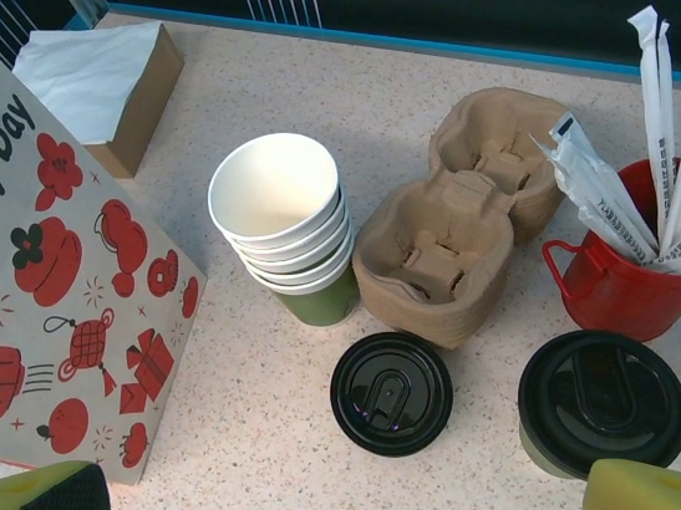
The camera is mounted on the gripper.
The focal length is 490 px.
> Looking at the picture, would you say the red cup is left or right of the lid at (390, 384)?
right
> The red cup is the goal: which vertical direction on screen gets the lid there?
up
> Is the gripper's fingertip position past the lid after moving 11 centimetres forward? Reply YES or NO.
NO
